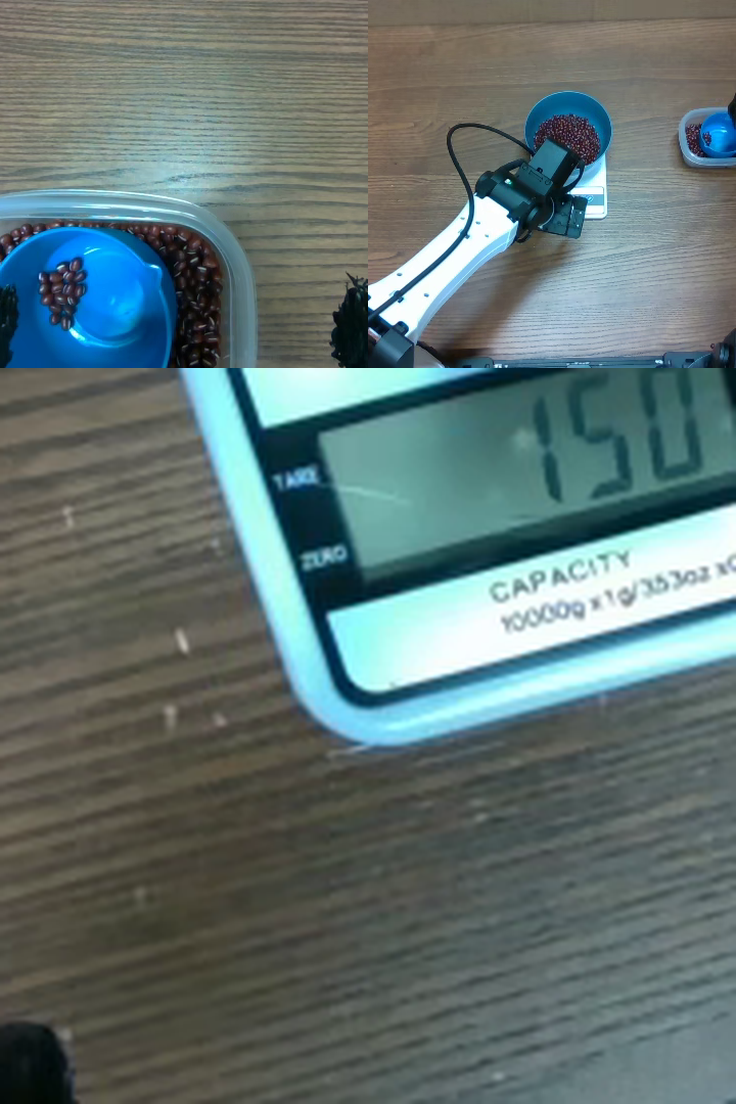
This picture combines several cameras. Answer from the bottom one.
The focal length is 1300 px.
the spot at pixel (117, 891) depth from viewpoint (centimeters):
20.6
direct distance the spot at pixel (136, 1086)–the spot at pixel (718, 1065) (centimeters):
8.7
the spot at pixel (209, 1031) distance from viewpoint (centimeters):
20.9
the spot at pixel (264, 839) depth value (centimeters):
20.1
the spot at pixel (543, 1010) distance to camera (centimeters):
20.0
